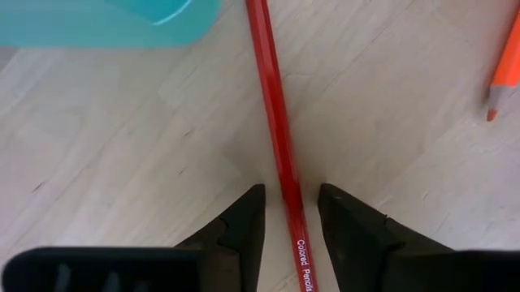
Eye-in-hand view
finger-to-orange pencil seen at (506, 78) gap (centimetres): 9.2
side offset from the jaws to the red pencil seen at (264, 64) (centimetres; count right as positive): -0.9
Up or down in image to aim the jaws at the red pencil seen at (264, 64): up
